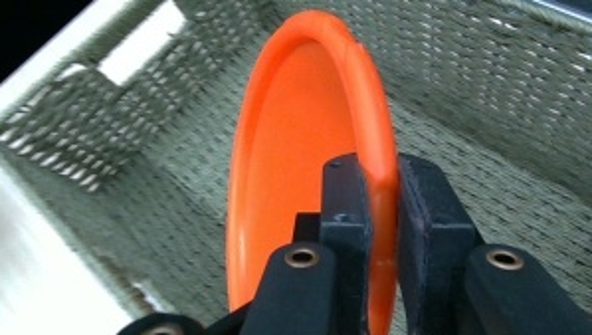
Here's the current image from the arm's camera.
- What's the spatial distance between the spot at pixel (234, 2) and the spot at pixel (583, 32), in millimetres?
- approx 287 mm
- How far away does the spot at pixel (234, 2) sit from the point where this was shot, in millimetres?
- Approximately 396 mm.
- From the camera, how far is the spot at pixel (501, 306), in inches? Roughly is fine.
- 2 in.
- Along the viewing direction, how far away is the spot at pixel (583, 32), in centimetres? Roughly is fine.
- The spot at pixel (583, 32) sits about 22 cm away.
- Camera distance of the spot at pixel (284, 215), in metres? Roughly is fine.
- Looks like 0.21 m.
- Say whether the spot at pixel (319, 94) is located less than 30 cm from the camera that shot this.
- Yes
